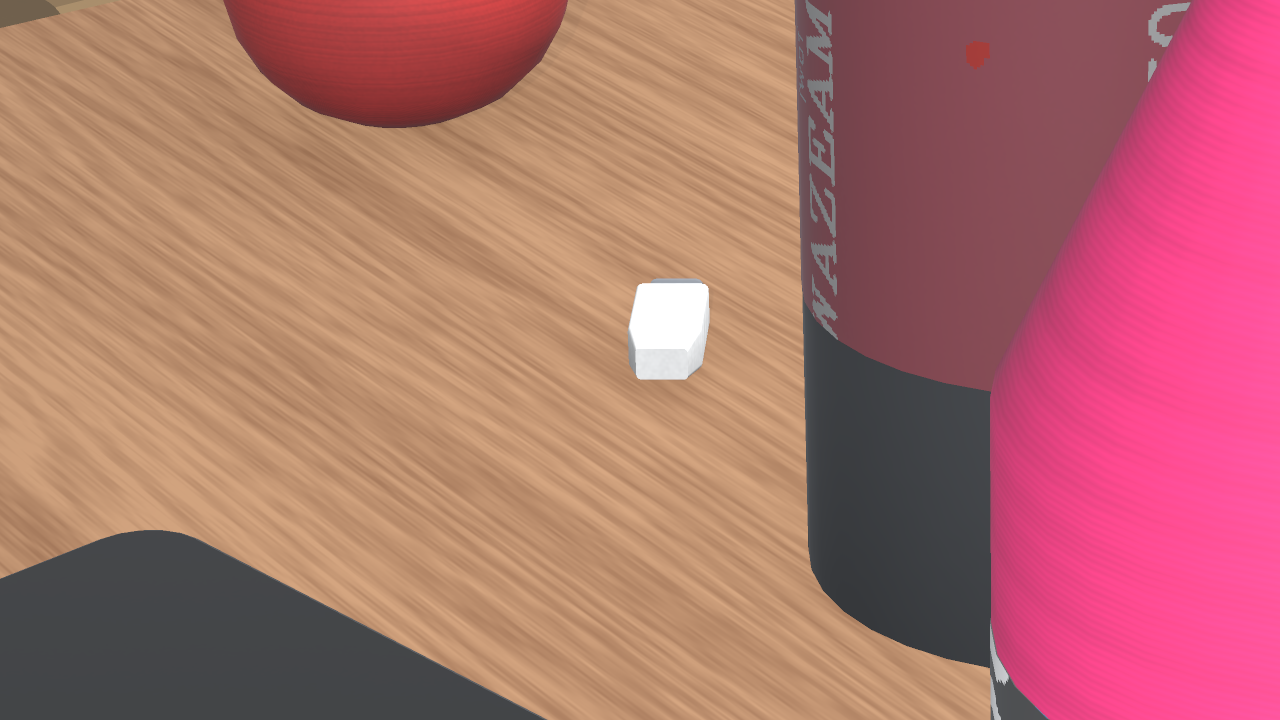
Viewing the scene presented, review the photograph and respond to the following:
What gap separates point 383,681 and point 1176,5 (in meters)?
0.132

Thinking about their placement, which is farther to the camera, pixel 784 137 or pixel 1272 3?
pixel 784 137

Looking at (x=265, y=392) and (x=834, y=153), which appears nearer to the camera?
(x=834, y=153)

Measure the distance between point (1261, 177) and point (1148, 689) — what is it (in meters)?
0.040

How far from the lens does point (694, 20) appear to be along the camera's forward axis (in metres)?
0.859

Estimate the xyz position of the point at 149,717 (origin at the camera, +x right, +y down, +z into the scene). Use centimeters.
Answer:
(-6.2, 4.5, 61.1)

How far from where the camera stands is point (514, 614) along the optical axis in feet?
2.138

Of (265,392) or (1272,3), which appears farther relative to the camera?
(265,392)

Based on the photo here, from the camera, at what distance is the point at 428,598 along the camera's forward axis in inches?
25.86

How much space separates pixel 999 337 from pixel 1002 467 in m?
0.239

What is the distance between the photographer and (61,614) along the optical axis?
25.13 inches

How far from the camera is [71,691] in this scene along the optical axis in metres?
0.618

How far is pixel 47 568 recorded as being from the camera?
2.135 feet

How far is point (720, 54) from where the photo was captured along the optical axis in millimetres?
843

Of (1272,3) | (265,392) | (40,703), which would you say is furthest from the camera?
(265,392)

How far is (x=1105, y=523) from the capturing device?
1.182ft

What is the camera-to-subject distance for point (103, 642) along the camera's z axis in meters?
0.631

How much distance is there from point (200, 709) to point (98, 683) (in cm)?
1.6

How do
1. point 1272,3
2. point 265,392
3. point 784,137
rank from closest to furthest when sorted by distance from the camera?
point 1272,3, point 265,392, point 784,137

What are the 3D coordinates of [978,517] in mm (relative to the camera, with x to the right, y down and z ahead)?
(44, 20, 625)

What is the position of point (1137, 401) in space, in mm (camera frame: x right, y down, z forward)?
(37, 3, 359)

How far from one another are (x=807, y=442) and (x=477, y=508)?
5.4 cm

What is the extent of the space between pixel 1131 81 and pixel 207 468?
16.7 cm
